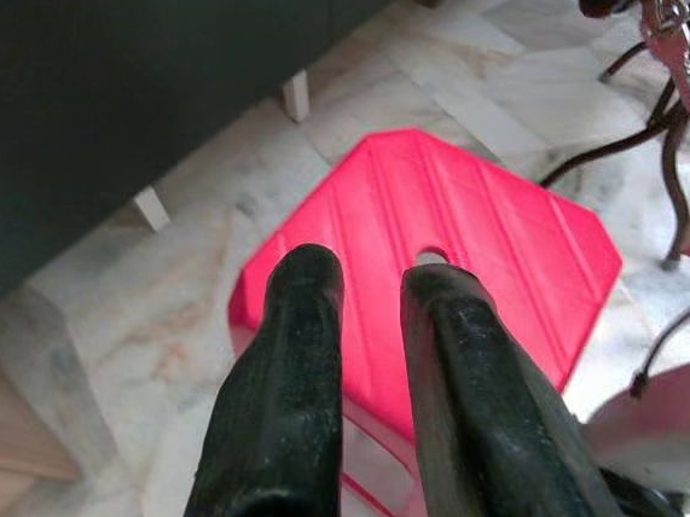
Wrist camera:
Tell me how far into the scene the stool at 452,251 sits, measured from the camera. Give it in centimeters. Close to 42.0 cm.
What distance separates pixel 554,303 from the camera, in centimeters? The camera is 39.3 cm from pixel 554,303.
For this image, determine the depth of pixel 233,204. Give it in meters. The camera is 0.998 m from pixel 233,204.
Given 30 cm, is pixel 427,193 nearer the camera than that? No.
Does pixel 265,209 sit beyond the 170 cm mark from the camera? No.
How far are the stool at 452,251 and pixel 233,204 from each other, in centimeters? 66.9 cm or so.
